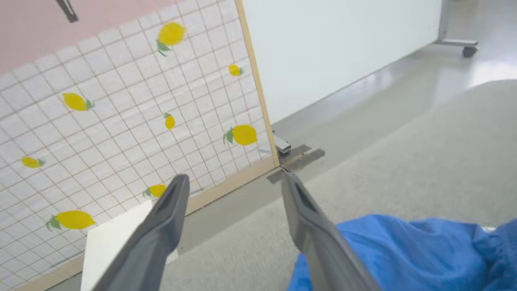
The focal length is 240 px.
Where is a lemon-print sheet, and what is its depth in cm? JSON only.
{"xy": [61, 143], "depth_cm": 59.4}
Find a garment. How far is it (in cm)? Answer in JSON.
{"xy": [451, 271], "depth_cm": 15.8}
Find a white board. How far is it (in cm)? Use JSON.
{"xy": [326, 41], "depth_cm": 95.6}
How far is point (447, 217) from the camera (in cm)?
22.7
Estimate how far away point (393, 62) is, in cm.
116.0
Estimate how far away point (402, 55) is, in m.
1.160
